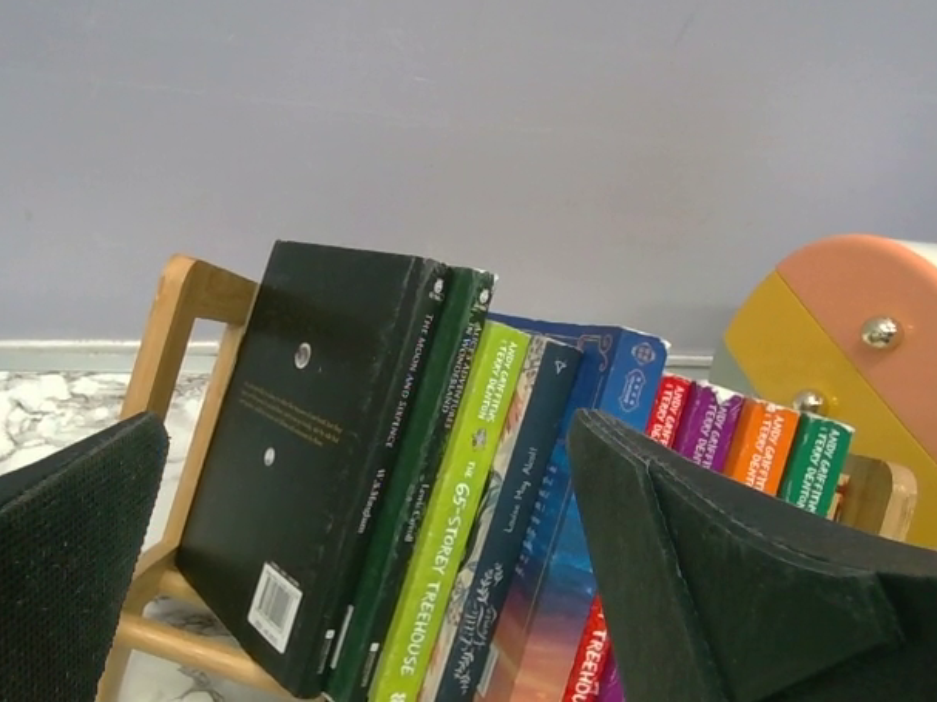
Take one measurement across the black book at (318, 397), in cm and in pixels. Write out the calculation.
True size: about 21.5 cm
Opposite edges: (243, 647), (363, 250)
Size in the image = sqrt((363 - 243)^2 + (647 - 250)^2) = 415 px
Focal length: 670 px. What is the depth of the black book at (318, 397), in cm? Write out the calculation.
Distance from the camera = focal length * true size / size in the image = 670 * 21.5 / 415 = 34.7 cm
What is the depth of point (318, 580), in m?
0.315
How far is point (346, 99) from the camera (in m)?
0.463
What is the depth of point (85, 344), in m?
0.574
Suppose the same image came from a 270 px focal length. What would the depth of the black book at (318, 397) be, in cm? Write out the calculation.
Distance from the camera = focal length * true size / size in the image = 270 * 21.5 / 415 = 14.0 cm
